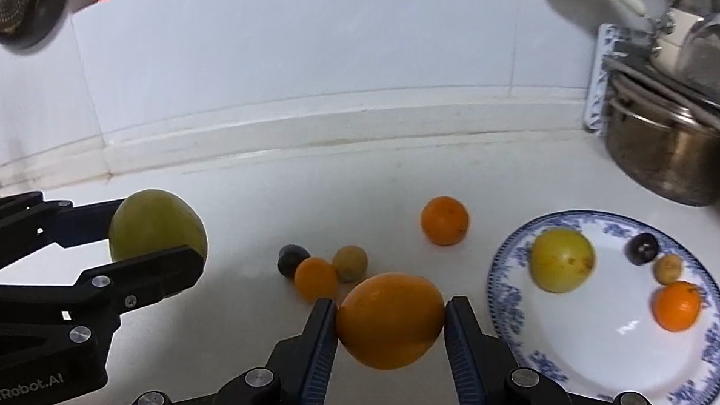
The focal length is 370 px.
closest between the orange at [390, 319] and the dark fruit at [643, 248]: the orange
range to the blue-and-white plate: 22.3cm
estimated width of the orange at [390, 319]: 3.4cm
